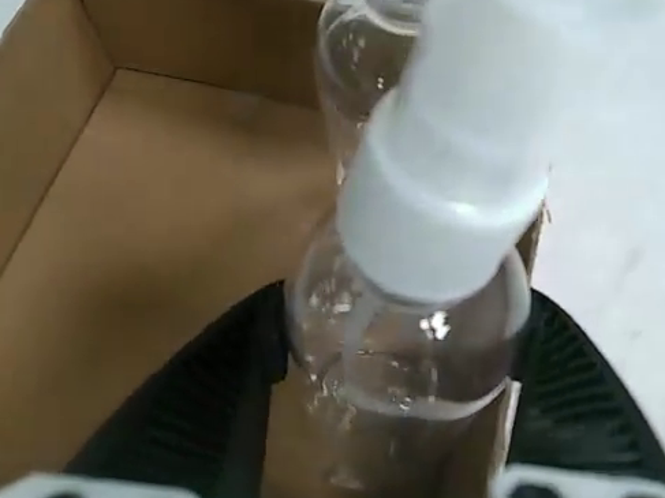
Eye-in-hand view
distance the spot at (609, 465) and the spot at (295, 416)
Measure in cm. 10.3 cm
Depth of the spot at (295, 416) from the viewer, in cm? 17.5 cm
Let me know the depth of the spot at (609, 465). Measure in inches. 3.4 in
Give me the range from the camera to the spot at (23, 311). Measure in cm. 19.4 cm
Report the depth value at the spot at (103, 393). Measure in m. 0.184 m
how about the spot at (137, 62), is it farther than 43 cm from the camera No
